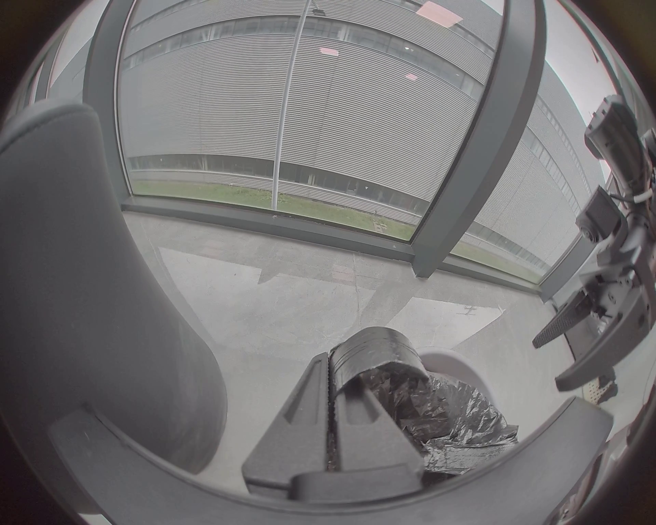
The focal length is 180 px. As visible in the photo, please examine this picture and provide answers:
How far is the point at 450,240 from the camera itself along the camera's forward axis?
1.696 feet

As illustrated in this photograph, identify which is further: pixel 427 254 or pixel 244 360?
pixel 427 254

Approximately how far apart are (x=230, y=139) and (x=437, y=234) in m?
0.745

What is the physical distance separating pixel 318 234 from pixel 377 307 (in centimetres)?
31.6

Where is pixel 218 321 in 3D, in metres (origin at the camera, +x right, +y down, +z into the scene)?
(-0.259, 0.140, 0.365)

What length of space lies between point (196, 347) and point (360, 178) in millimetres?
586

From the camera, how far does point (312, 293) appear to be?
49.3 cm

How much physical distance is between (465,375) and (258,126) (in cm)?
71.7

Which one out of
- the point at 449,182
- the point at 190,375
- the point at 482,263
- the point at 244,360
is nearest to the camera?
the point at 190,375

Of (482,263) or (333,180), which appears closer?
(333,180)

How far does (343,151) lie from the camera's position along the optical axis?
0.472m

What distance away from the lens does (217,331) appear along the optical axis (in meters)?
0.348

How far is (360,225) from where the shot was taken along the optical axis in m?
0.673

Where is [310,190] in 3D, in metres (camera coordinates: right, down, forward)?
(-0.061, -0.243, 0.572)

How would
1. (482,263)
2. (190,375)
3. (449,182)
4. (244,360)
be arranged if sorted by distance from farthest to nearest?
1. (482,263)
2. (449,182)
3. (244,360)
4. (190,375)

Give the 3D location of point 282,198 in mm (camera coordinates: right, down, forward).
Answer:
(-162, -225, 596)

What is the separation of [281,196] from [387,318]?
1.742 ft

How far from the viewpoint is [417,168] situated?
49.1 cm

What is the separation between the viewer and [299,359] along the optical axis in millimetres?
359

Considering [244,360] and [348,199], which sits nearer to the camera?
[244,360]

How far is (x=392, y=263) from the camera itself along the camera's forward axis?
678mm

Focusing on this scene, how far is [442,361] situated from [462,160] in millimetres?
586

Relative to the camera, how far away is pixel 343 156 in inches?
19.05
